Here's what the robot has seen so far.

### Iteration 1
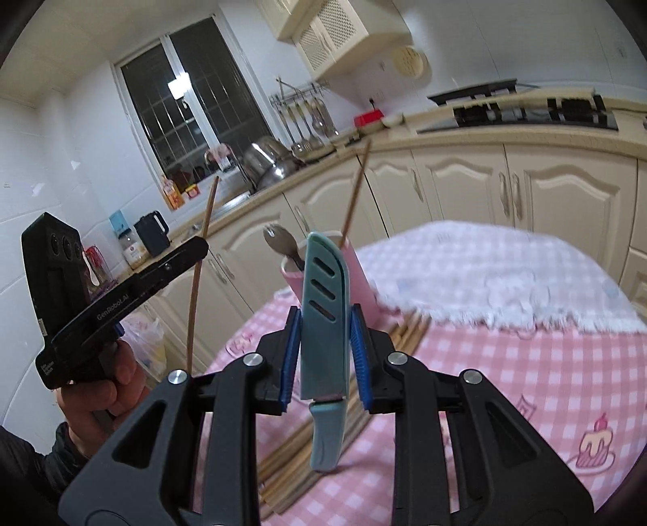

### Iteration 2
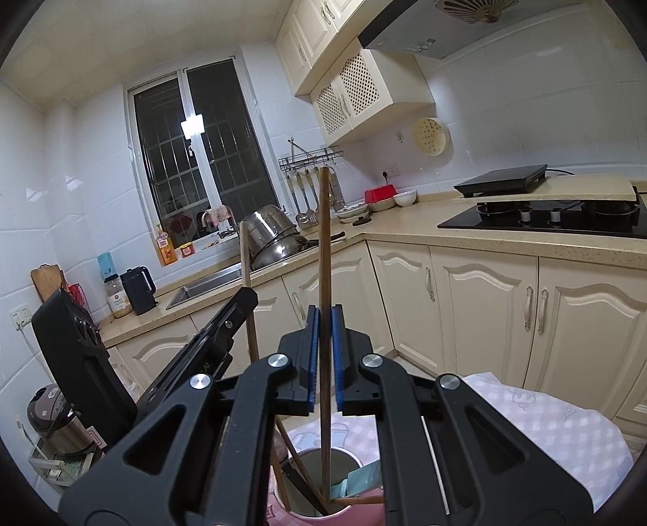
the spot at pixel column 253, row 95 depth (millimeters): 1458
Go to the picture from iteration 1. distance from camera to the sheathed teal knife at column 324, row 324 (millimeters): 114
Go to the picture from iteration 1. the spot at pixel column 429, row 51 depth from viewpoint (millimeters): 943
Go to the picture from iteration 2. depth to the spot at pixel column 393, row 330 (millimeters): 1254
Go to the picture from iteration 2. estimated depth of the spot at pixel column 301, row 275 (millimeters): 1066
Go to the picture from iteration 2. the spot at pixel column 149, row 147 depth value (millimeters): 1269
